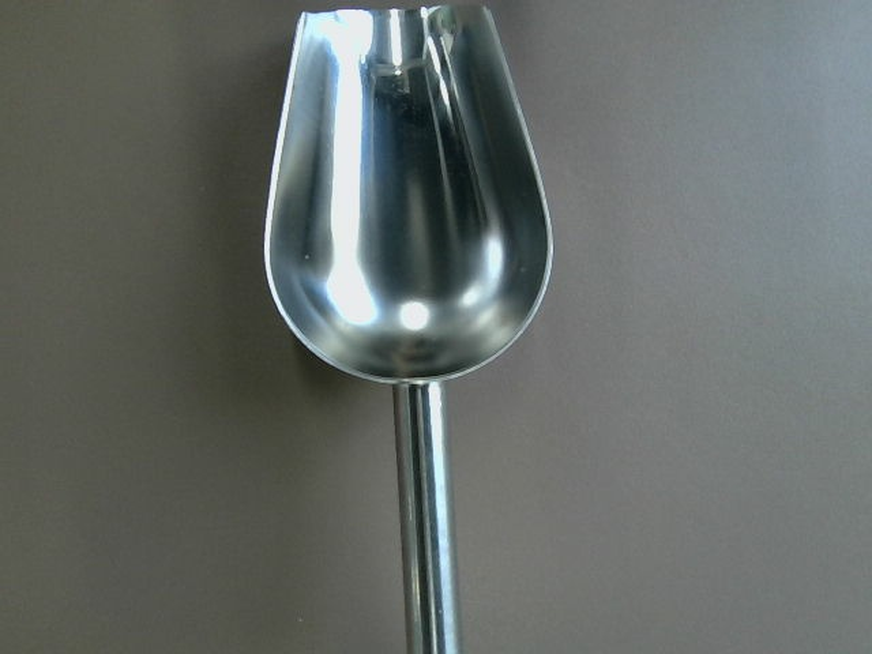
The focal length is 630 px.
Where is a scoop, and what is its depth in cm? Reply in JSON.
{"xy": [406, 251], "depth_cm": 23.3}
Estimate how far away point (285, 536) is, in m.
0.256
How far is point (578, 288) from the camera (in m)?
0.256
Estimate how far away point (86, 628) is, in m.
0.255
